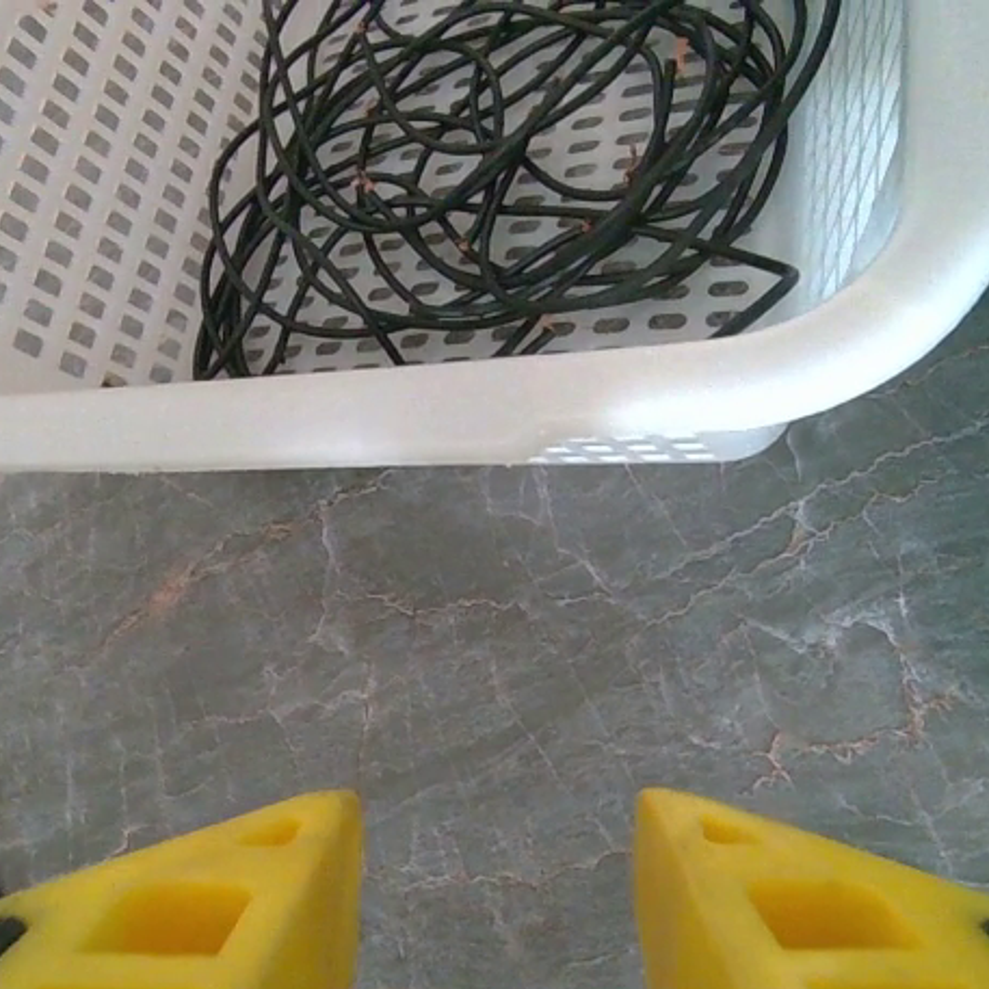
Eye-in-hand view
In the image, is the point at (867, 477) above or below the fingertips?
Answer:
Above.
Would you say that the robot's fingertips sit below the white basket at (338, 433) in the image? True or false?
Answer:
True.
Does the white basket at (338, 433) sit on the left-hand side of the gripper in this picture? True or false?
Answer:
true
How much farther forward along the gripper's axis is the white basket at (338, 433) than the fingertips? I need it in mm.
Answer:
Approximately 59 mm.
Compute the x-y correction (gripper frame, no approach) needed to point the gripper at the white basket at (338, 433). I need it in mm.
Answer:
26 mm to the left, then 24 mm up.
